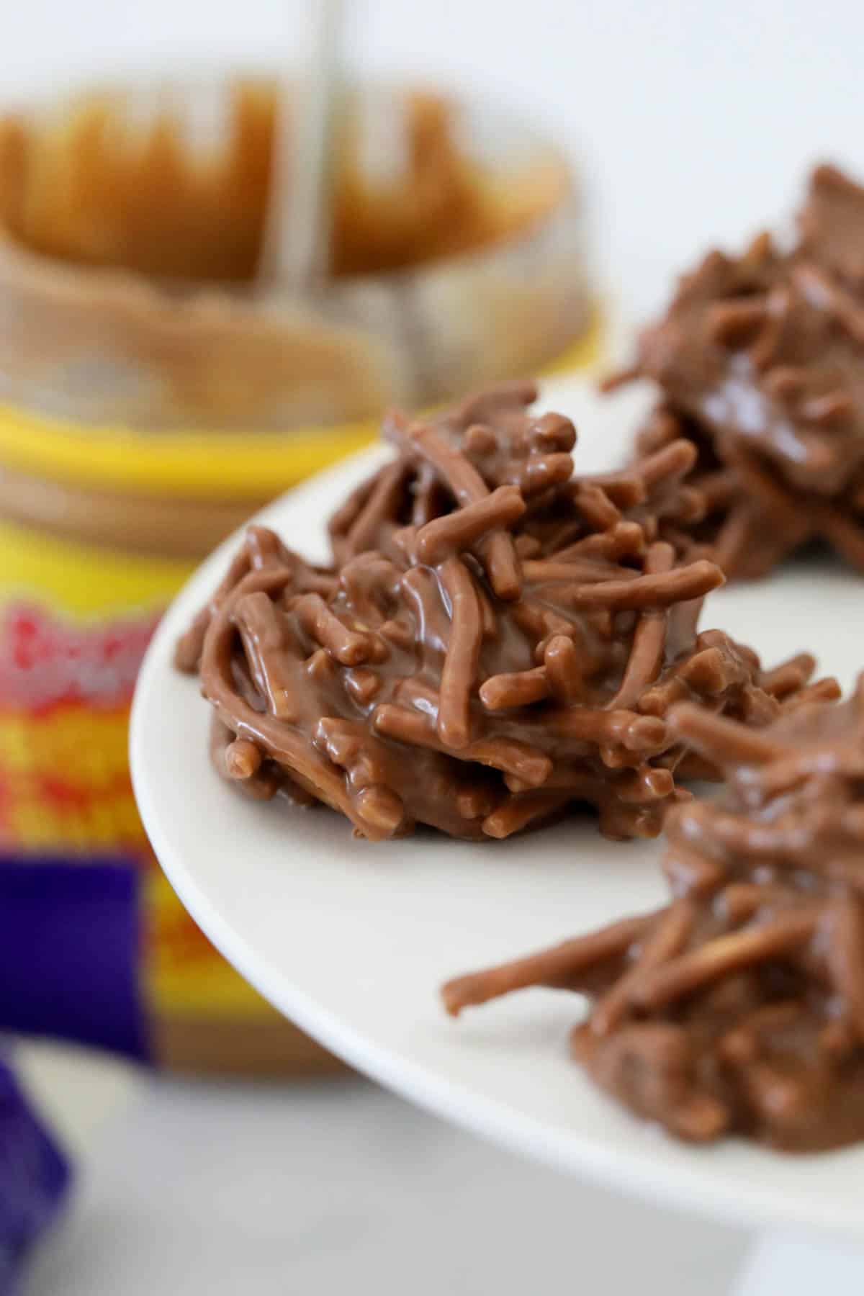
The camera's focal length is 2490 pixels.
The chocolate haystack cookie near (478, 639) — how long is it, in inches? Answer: 2.4
